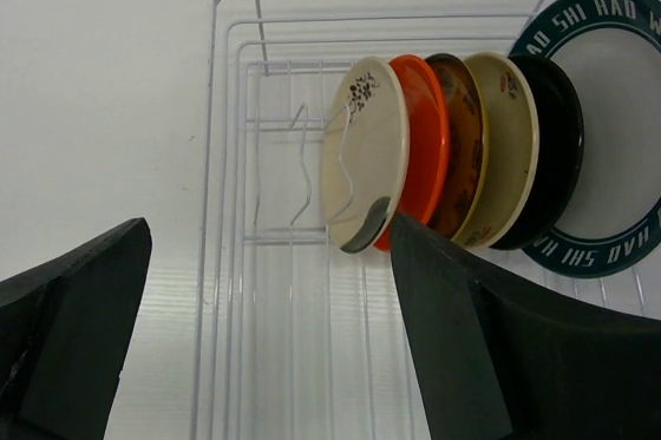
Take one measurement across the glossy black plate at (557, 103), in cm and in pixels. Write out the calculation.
True size ≈ 12.1 cm
Edge pixels: (534, 239), (550, 61)
Size in the image = √((550 - 534)² + (239 - 61)²) = 179 px
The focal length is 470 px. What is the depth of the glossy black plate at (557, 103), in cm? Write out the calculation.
Depth = focal length · true size / size in the image = 470 · 12.1 / 179 = 31.8 cm
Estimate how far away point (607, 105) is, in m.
0.31
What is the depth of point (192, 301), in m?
0.40
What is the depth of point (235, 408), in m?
0.38
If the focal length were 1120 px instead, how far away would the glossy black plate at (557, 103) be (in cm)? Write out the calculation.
Depth = focal length · true size / size in the image = 1120 · 12.1 / 179 = 75.7 cm
